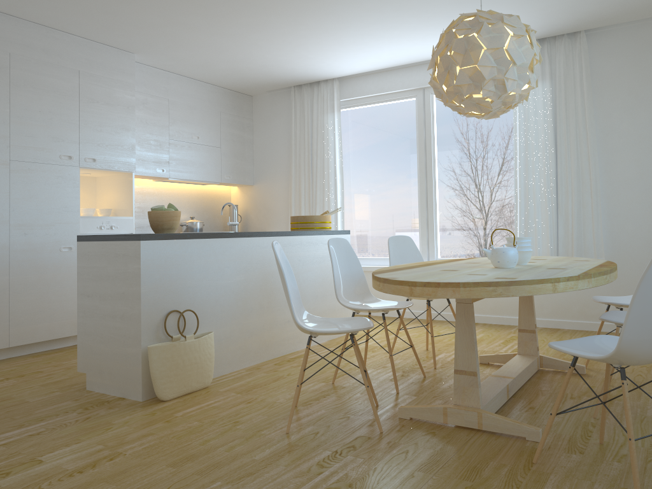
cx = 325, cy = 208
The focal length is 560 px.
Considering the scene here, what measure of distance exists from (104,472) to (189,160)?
14.4ft

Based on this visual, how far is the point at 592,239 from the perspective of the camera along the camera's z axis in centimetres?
502

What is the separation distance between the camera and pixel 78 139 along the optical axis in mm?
4919

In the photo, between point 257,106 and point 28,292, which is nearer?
point 28,292

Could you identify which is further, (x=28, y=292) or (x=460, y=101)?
(x=28, y=292)

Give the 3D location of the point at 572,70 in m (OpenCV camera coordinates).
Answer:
(2.25, -1.26, 5.16)

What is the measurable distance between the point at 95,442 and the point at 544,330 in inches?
156

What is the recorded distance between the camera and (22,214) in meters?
4.47

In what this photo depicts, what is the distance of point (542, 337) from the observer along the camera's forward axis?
482 cm

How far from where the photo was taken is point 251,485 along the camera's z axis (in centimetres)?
210

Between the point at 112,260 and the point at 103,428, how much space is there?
0.99 metres

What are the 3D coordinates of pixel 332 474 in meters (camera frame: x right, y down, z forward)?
(0.02, 1.03, 2.18)

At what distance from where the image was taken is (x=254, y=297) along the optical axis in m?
4.05

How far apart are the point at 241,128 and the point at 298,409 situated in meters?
4.65

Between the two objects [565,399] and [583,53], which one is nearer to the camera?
[565,399]

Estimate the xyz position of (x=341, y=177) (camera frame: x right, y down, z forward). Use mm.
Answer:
(180, -364, 6487)

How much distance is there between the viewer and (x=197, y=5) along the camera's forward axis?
4343 mm

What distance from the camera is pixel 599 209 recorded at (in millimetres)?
4998

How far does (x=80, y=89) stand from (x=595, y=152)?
4.60 metres

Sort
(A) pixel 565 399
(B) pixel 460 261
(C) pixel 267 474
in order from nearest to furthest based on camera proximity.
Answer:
1. (C) pixel 267 474
2. (A) pixel 565 399
3. (B) pixel 460 261

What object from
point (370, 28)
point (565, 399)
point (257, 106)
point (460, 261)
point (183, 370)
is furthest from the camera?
point (257, 106)

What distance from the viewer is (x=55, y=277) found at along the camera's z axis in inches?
184

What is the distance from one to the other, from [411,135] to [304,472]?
4471 mm
